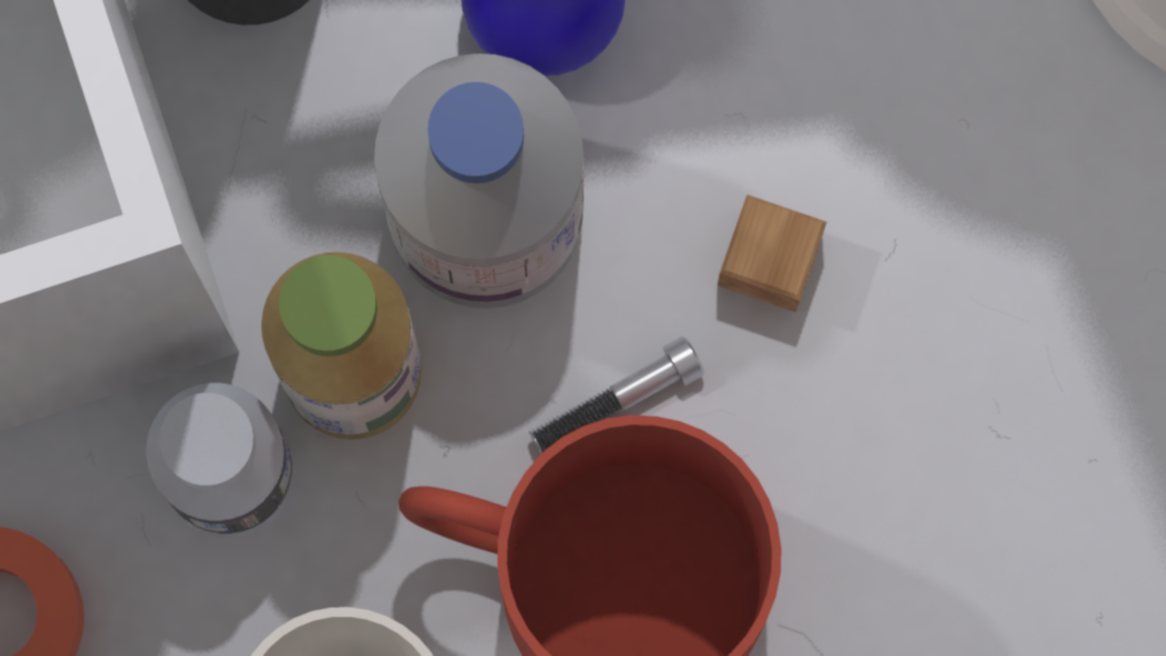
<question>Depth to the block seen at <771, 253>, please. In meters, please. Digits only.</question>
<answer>1.48</answer>
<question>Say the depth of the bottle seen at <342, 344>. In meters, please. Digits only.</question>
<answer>1.35</answer>
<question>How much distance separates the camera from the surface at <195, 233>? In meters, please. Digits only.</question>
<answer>1.45</answer>
